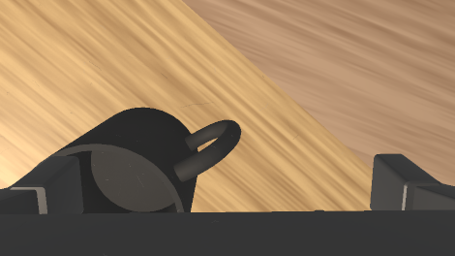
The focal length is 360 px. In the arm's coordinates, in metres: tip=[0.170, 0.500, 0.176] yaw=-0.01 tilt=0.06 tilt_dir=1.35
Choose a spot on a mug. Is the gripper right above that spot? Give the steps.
Mug: pixel (155, 150)
Where the gripper would land: (224, 108)
Error right in the image ≈ -0.035 m
Error up in the image ≈ -0.006 m
Image right, in the arm's axes = (cos(yaw), sin(yaw)) = (cos(-0.01), sin(-0.01)) = (1.000, -0.010)
Image up, in the arm's axes = (-sin(yaw), cos(yaw)) = (0.010, 1.000)
Move = error right × image right + error up × image up = -0.035 × (1.000, -0.010) + (-0.006) × (0.010, 1.000) = (-0.035, -0.006) m
Target = tip + move = (0.170, 0.500) + (-0.035, -0.006) = (0.135, 0.494) m
Distance to move = √((-0.035)² + (-0.006)²) = 0.036 m
Lined up (within 0.02 m)? 0.036 ≥ 0.02, so no
